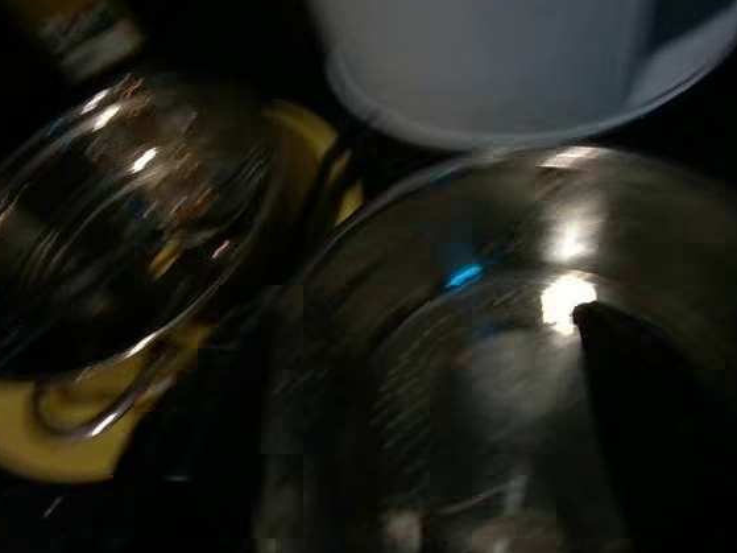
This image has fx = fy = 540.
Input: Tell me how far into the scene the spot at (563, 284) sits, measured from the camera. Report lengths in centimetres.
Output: 18.7 centimetres
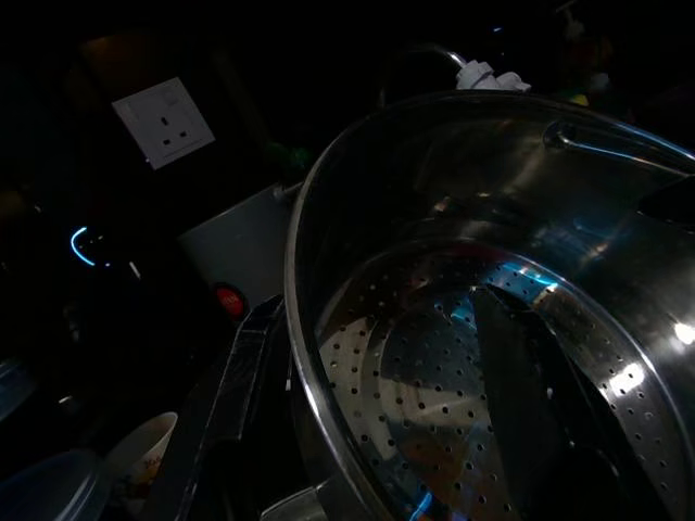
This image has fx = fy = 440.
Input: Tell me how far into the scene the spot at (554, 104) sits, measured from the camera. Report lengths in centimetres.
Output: 15.0 centimetres
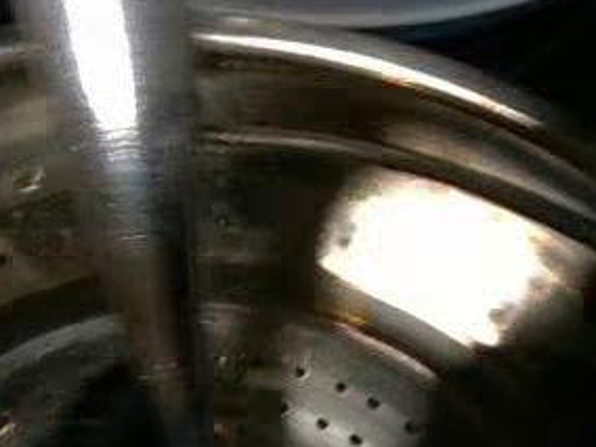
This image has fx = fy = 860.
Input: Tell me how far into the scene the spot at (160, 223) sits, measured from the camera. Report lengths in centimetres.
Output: 6.1 centimetres
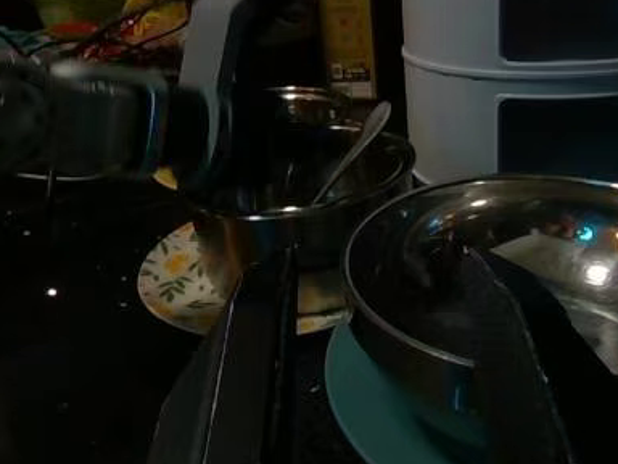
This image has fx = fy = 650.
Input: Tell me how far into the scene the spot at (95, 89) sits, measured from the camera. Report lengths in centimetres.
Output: 32.0 centimetres
